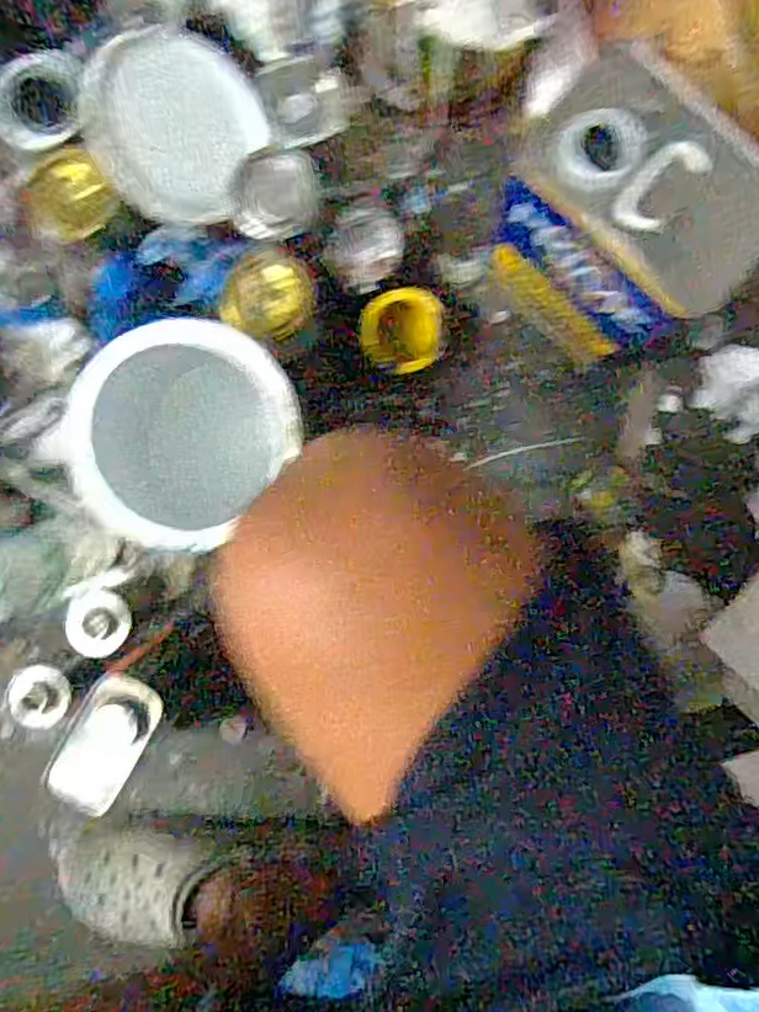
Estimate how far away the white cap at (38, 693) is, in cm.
63.4
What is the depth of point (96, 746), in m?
0.54
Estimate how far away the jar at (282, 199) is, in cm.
59.2
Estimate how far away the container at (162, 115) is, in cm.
60.1
